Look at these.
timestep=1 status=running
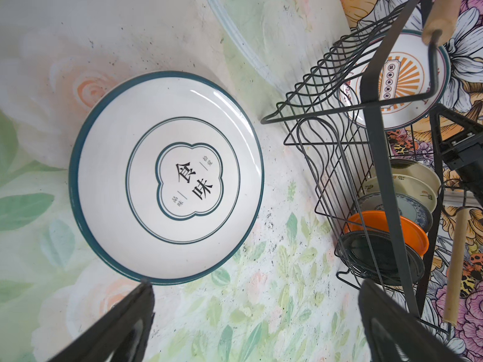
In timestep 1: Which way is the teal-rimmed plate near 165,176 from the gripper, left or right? left
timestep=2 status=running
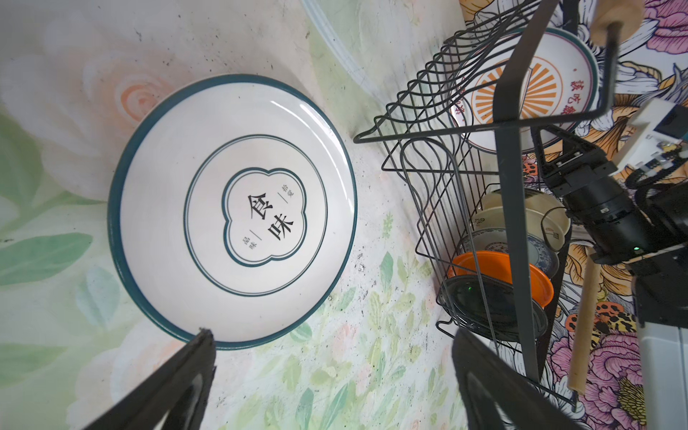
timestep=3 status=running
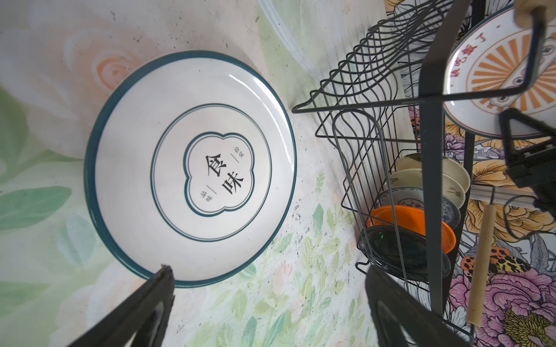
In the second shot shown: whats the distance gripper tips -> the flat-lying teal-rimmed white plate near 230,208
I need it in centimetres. 11.6 cm
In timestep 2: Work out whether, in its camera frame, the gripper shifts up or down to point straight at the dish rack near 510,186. up
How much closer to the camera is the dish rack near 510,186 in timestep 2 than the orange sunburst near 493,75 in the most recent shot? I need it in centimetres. 10.2 cm
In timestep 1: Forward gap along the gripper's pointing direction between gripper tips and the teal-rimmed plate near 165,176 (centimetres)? 10.9 cm
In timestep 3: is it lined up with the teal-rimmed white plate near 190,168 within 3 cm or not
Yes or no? no
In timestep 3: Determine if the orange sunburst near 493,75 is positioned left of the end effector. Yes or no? no
